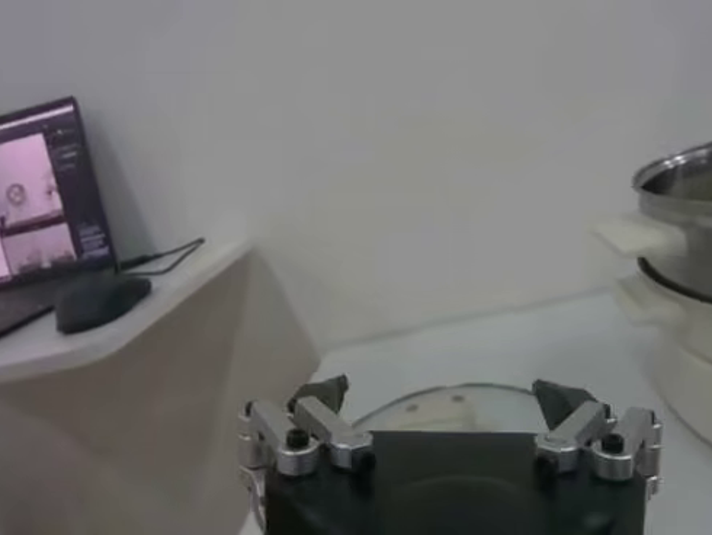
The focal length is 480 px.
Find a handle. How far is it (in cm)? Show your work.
Pixel: (640, 236)
Edge pixels: (596, 234), (683, 234)
Size in pixels = 683 − 596 = 87 px
Actual size ≈ 6.8 cm
Depth = focal length × actual size / size in pixels = 480 × 6.8 / 87 = 37.5 cm
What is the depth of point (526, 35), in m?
0.626
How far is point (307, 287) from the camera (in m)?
0.754
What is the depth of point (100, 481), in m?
0.884
